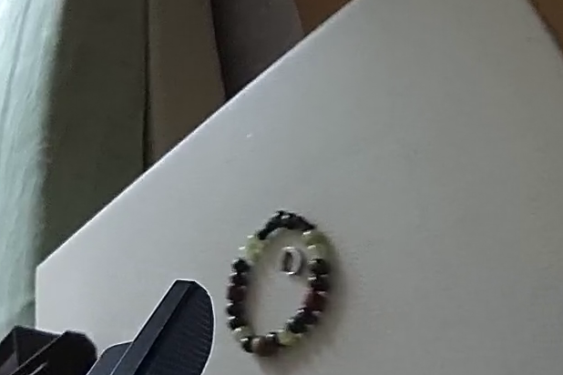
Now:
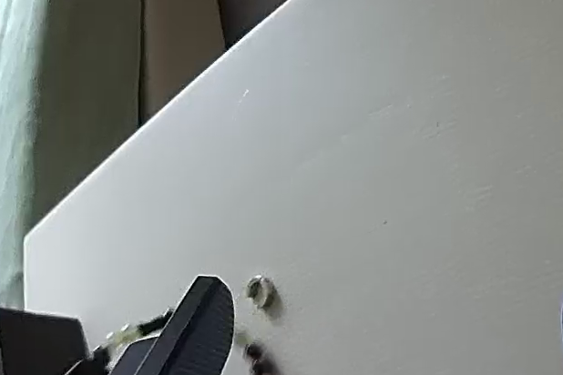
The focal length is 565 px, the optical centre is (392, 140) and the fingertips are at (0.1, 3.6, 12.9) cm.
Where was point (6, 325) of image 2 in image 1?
[24, 342]
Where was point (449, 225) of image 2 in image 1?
[428, 249]
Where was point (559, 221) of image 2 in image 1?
[520, 249]
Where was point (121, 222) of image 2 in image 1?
[130, 255]
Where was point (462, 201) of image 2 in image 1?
[439, 229]
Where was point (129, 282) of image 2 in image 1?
[141, 305]
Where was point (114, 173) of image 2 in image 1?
[122, 210]
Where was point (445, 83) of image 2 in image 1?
[425, 125]
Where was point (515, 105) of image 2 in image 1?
[484, 144]
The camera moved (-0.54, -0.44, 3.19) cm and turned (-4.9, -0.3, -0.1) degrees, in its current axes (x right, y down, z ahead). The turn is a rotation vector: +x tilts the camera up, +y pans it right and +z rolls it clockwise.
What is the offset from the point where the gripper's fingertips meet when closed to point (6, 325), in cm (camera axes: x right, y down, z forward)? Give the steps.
In image 1: (24, 342)
Lens distortion: too large to triangulate
Depth by eye ~ 24.8 cm
Right of the camera ~ -21.5 cm
Down from the camera ~ 10.3 cm
Offset = (right, down, depth) - fingertips = (-21.5, 10.3, 24.8) - (0.1, 3.6, 12.9) = (-21.6, 6.7, 11.9) cm
Between the fingers? no
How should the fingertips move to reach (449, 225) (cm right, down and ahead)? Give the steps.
In image 1: (428, 249)
Lens distortion: small
Corrected for the turn = (428, 249) rotated by (4.9, 0.3, 0.1) degrees = (430, 200)
Shift in y = 200 - 225 = -25 px
Pixels from centre = 200 - 140 = 60 px
Depth = (focal length * move down - pixels from centre * move ahead) / shift = (565 * (-0.44) - 60 * 3.19) / (-25) = (-248.6 - 191.4) / (-25) = -440 / (-25) = 17.6 cm
Right of the camera = (x - centre x) * depth / focal length = (449 - 392) * 17.6 / 565 = 1.8 cm
Down from the camera = (y - centre y) * depth / focal length = (225 - 140) * 17.6 / 565 = 2.6 cm
Offset = (right, down, depth) - fingertips = (1.8, 2.6, 17.6) - (0.1, 3.6, 12.9) = (1.7, -1.0, 4.7) cm
Between the fingers? no
